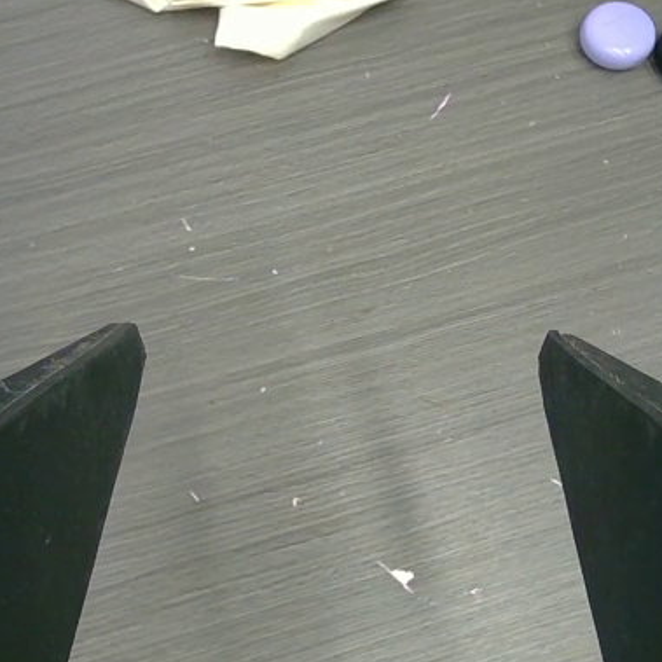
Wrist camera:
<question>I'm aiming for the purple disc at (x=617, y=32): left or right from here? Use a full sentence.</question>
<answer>In this image, the purple disc at (x=617, y=32) sits on the gripper's right.</answer>
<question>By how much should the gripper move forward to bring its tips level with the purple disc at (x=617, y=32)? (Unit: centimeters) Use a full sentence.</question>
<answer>Moving straight along its axis, the tool tip reaches the level of the purple disc at (x=617, y=32) after 32.4 centimeters.</answer>
